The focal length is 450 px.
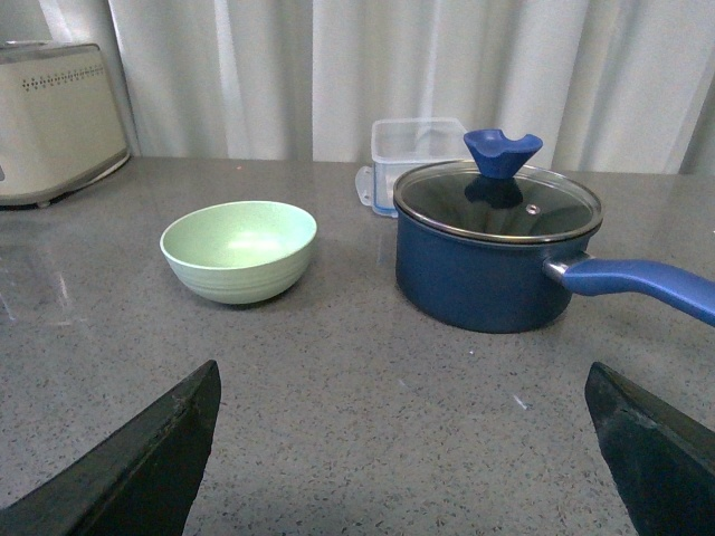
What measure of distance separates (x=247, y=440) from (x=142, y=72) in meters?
0.659

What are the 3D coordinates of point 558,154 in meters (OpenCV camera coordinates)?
(0.333, -0.198, 0.737)

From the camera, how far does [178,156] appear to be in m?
0.783

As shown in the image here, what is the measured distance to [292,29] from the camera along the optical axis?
2.225ft

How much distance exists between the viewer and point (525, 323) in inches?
13.94

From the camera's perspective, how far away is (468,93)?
0.681m

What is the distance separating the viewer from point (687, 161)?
72.4 cm

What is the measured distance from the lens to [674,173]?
71.9 cm

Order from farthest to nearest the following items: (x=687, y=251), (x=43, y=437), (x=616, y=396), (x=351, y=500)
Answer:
1. (x=687, y=251)
2. (x=43, y=437)
3. (x=351, y=500)
4. (x=616, y=396)

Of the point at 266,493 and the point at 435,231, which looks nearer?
the point at 266,493

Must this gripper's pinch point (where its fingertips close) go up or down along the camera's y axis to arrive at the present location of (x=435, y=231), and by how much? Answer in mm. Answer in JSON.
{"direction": "up", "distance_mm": 53}

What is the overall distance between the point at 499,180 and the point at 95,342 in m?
0.350

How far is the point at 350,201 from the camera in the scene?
0.606 meters

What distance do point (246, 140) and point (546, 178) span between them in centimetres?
52.7

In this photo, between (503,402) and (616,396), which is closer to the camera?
(616,396)

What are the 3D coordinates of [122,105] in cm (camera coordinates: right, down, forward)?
(-39.2, -27.9, 73.4)

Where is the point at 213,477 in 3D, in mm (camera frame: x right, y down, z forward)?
(-81, 116, 250)

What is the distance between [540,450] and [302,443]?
0.143 metres

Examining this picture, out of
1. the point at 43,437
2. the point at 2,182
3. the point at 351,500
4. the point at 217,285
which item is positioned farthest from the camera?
the point at 2,182

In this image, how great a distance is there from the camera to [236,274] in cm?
34.3

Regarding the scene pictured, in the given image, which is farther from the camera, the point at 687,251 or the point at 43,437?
the point at 687,251

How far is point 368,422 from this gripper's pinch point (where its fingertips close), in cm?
19.6

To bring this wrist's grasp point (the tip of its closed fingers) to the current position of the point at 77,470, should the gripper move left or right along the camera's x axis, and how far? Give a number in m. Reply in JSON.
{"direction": "left", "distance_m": 0.050}

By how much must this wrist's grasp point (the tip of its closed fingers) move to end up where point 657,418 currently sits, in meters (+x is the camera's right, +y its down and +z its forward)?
(0.046, 0.004, -0.021)

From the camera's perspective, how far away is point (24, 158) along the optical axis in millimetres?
547

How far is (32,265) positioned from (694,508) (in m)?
0.554

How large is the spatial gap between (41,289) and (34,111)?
0.272m
